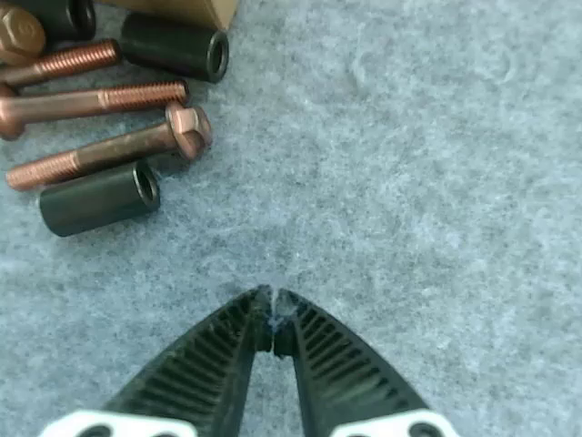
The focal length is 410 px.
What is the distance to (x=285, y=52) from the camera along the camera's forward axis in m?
0.150

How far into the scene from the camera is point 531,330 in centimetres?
13.0

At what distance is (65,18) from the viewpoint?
5.73 inches

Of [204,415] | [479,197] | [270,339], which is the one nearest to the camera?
[204,415]

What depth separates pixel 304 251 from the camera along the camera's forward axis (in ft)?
0.455

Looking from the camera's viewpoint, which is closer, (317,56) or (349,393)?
(349,393)

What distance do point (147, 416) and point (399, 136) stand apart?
4.40 inches

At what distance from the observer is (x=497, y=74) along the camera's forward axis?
14.4 centimetres

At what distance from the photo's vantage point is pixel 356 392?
8.5 centimetres

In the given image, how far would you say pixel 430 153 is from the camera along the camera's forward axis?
0.462 feet

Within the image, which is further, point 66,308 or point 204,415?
point 66,308

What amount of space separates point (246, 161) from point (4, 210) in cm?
9.0

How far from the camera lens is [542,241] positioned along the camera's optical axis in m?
0.134

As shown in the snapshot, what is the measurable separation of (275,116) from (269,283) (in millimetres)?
59

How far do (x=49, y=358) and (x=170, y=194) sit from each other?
0.223 feet

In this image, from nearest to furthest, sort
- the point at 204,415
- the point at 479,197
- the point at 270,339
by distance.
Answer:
the point at 204,415 < the point at 270,339 < the point at 479,197

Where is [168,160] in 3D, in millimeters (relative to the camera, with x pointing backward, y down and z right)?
(-147, -21, -48)

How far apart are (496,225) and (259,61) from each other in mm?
100

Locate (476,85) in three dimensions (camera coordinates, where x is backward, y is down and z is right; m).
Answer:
(-0.144, -0.047, 0.061)

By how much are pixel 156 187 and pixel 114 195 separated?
0.015 meters

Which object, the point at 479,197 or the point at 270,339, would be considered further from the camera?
the point at 479,197

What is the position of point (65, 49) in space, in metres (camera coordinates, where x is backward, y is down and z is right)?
(-0.151, -0.062, -0.087)

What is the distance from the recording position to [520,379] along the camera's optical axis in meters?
0.128
